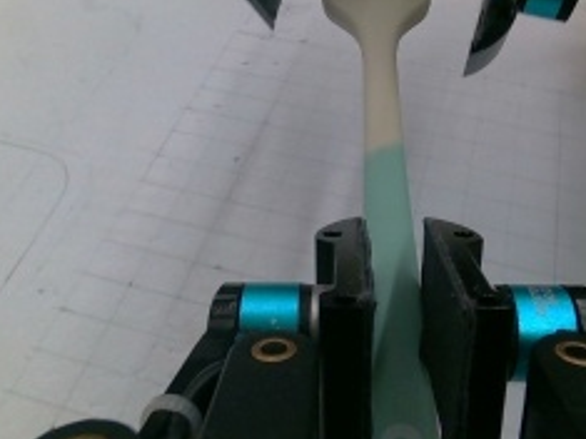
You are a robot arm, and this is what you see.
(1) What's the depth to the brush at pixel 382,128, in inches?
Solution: 4.3 in
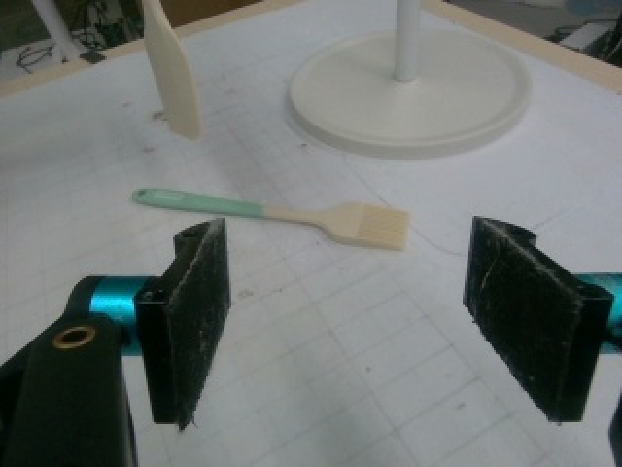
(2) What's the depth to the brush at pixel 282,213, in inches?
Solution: 11.2 in
